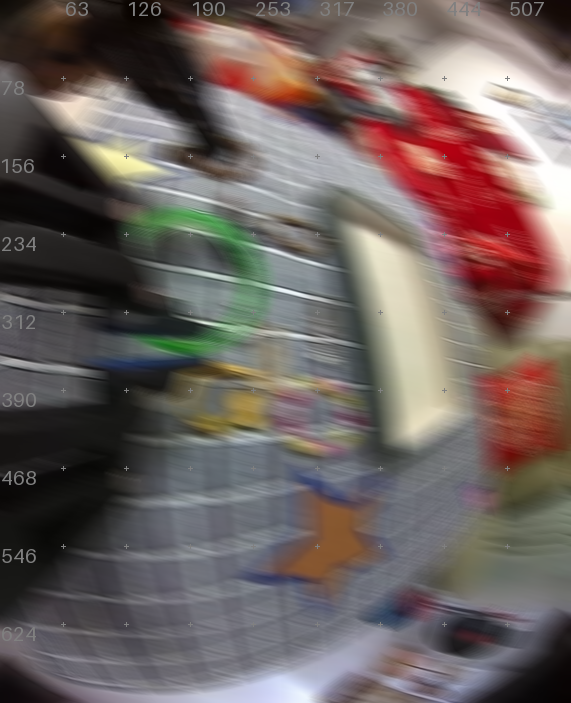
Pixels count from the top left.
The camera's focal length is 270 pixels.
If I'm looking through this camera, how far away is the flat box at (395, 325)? 0.299 m
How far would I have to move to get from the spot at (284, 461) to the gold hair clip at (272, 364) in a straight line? 0.073 m
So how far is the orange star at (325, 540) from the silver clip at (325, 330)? 0.186 m
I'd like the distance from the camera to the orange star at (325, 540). 0.181 m
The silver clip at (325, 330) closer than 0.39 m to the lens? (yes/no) yes
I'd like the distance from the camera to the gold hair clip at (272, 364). 0.201 m
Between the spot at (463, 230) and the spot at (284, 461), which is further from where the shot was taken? the spot at (463, 230)
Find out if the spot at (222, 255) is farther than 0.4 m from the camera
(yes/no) no
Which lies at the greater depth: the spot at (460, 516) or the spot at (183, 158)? the spot at (460, 516)
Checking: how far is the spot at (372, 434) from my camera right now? 0.224 m
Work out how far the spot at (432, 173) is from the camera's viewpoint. 1.339 m
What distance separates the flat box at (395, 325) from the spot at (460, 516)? 0.369 m
